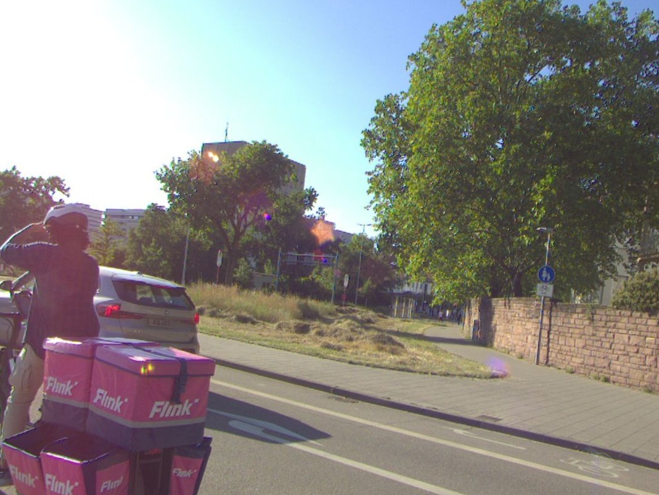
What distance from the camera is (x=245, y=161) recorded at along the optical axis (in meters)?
41.9

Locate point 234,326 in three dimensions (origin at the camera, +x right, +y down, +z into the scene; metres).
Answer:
(-3.28, 2.68, 21.36)

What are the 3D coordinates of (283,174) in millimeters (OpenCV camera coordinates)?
(-3005, -4695, 42301)

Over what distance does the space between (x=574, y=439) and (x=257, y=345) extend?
9.70 metres

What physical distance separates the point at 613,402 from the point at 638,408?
2.26 feet

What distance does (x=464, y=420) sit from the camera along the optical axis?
30.7ft

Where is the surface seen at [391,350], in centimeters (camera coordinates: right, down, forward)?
(180, 291, 1750)

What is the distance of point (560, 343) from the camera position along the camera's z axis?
64.9 ft

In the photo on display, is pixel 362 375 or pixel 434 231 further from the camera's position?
pixel 434 231

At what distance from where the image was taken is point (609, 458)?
7.86m

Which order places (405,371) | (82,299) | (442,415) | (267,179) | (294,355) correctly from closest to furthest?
(82,299), (442,415), (405,371), (294,355), (267,179)

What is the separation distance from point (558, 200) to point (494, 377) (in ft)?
37.2

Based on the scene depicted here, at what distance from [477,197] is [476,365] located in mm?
12820

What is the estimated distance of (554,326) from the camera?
20.3 m

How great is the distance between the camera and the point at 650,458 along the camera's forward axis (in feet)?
25.2

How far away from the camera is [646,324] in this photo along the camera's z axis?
15919 millimetres

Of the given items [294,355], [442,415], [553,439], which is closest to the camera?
[553,439]

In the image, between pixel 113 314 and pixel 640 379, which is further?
pixel 640 379

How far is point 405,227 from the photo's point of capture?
3648 centimetres

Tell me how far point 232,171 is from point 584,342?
30.2m

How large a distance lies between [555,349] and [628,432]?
36.6ft

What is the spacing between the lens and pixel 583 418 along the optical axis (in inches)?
404

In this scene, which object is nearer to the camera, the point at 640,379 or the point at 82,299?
the point at 82,299
